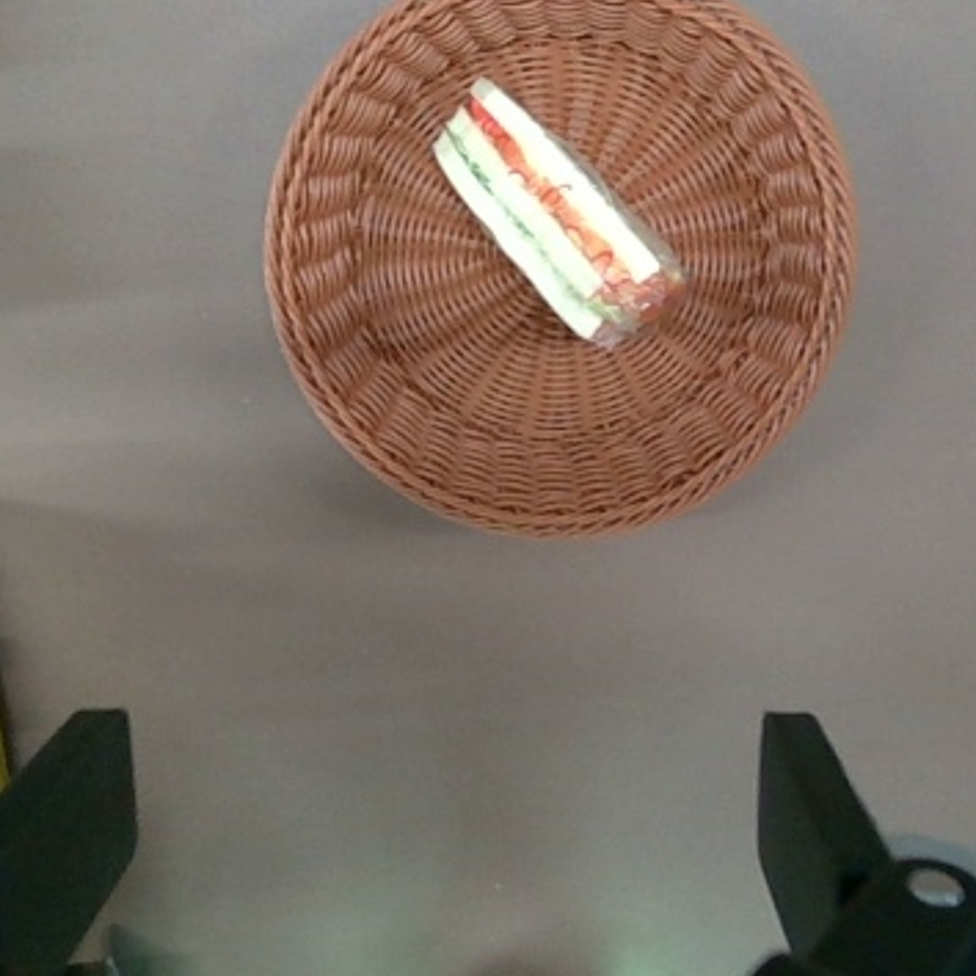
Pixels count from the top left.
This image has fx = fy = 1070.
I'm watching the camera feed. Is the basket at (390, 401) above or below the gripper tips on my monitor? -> Above.
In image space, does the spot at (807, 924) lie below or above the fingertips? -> Below.
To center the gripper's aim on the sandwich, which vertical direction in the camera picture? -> Up.
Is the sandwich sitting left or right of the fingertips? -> Right.
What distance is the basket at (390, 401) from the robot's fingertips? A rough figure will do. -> 42 cm.
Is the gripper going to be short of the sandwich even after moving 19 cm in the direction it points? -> Yes.
